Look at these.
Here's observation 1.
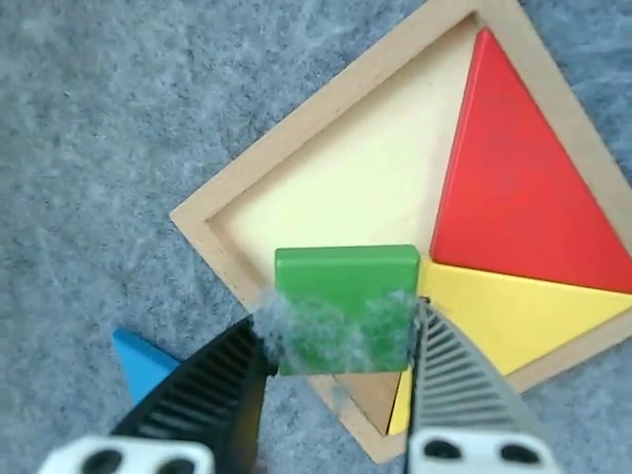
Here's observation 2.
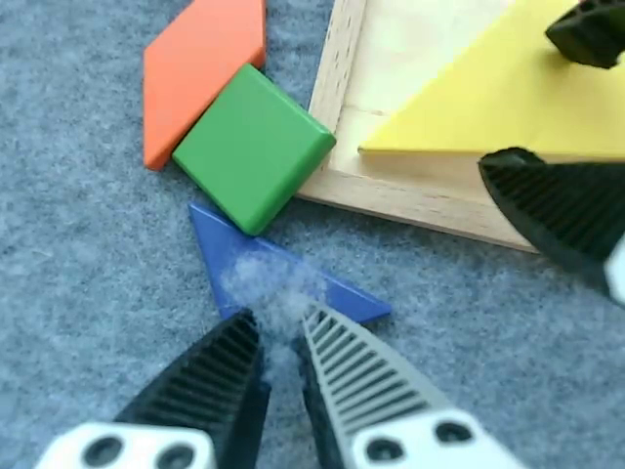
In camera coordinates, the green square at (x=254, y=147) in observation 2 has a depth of 0.119 metres.
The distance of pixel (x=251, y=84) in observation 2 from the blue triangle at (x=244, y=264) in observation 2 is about 0.050 metres.
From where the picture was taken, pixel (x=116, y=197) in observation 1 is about 0.157 metres away.
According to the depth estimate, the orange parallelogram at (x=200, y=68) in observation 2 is 0.127 metres from the camera.
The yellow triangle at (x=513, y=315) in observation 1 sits 0.144 metres from the camera.
